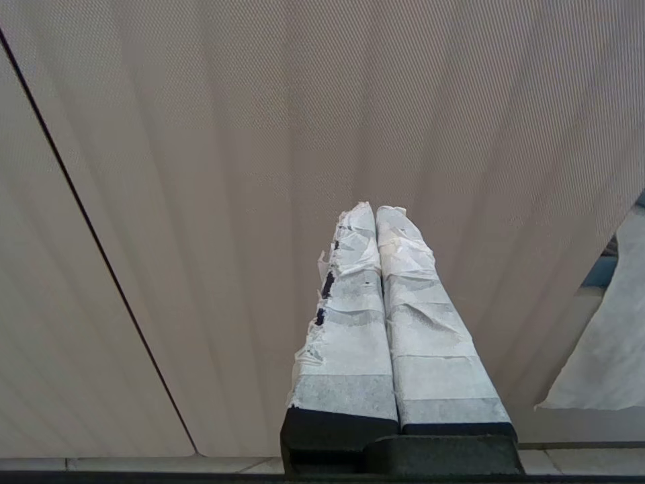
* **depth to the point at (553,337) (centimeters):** 47.1
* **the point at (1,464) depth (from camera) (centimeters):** 69.6
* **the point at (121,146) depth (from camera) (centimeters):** 28.6
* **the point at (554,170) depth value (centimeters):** 30.0
